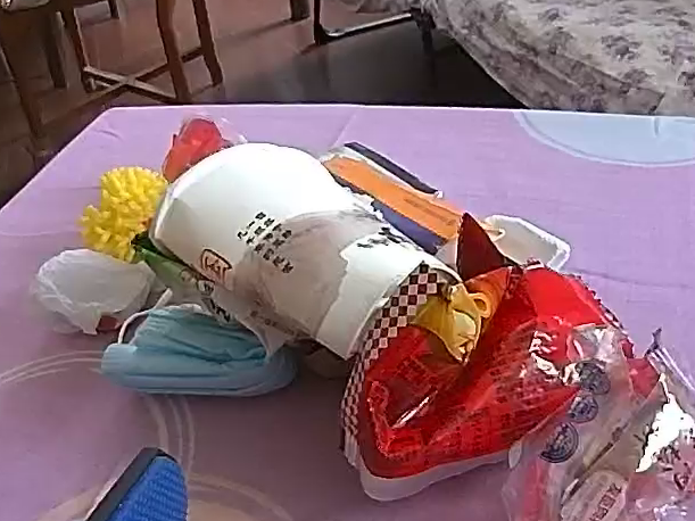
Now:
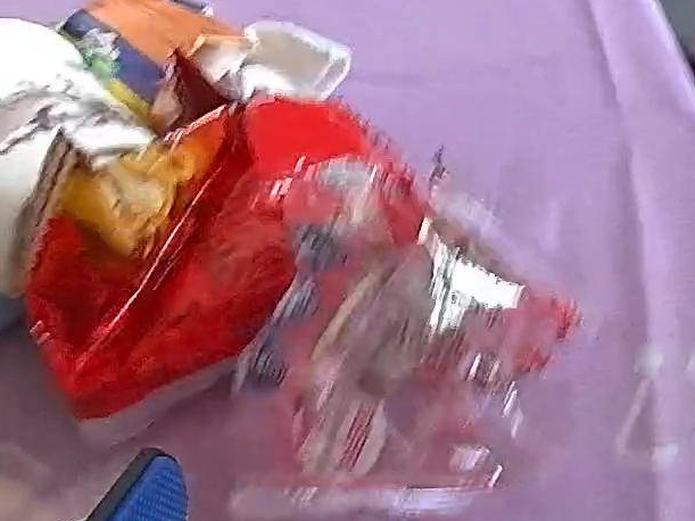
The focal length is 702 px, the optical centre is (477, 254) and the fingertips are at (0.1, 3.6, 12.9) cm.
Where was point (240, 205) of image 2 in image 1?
[524, 343]
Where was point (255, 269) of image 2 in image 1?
[532, 390]
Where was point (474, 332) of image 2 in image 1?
[681, 451]
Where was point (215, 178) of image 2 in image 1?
[497, 318]
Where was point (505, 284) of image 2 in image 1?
out of view
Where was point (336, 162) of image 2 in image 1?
[585, 325]
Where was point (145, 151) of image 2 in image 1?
[459, 286]
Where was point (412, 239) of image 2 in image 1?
[651, 387]
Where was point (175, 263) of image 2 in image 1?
[473, 374]
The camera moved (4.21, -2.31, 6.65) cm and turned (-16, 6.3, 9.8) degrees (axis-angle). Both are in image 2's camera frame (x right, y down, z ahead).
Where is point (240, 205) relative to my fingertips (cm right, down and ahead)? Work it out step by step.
In image 1: (524, 343)
Lens distortion: small
Without the rotation = (524, 343) rotated by (16, -6.3, -9.8) degrees = (444, 144)
Disparity in x = 444 - 240 = 204 px
Pixels from centre = 444 - 477 = -33 px
Depth = (focal length × move right - pixels from centre × move ahead) / disparity = (702 × 4.21 - (-33) × 6.65) / 204 = (2955.42 - (-219.45)) / 204 = 3174.87 / 204 = 15.6 cm
Right of the camera ≈ -5.5 cm
Down from the camera ≈ -1.1 cm
From the fingertips = (right, down, depth) - fingertips = (-5.5, -1.1, 15.6) - (0.1, 3.6, 12.9) = (-5.6, -4.7, 2.7) cm
Would the fingertips close on that exact spot? no
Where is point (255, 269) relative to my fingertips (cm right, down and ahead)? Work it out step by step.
In image 1: (532, 390)
Lens distortion: small
Without the rotation = (532, 390) rotated by (16, -6.3, -9.8) degrees = (460, 188)
Disparity in x = 460 - 255 = 205 px
Pixels from centre = 460 - 477 = -17 px
Depth = (focal length × move right - pixels from centre × move ahead) / disparity = (702 × 4.21 - (-17) × 6.65) / 205 = (2955.42 - (-113.05)) / 205 = 3068.47 / 205 = 15.0 cm
Right of the camera ≈ -4.9 cm
Down from the camera ≈ 0.3 cm
From the fingertips = (right, down, depth) - fingertips = (-4.9, 0.3, 15.0) - (0.1, 3.6, 12.9) = (-5.0, -3.3, 2.1) cm
Would the fingertips close on that exact spot? no
